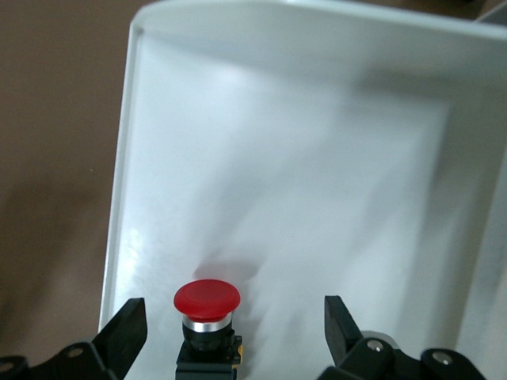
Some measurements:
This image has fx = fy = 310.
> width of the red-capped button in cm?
2.8 cm
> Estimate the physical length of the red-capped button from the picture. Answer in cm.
4.1 cm
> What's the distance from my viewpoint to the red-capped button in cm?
18.8 cm
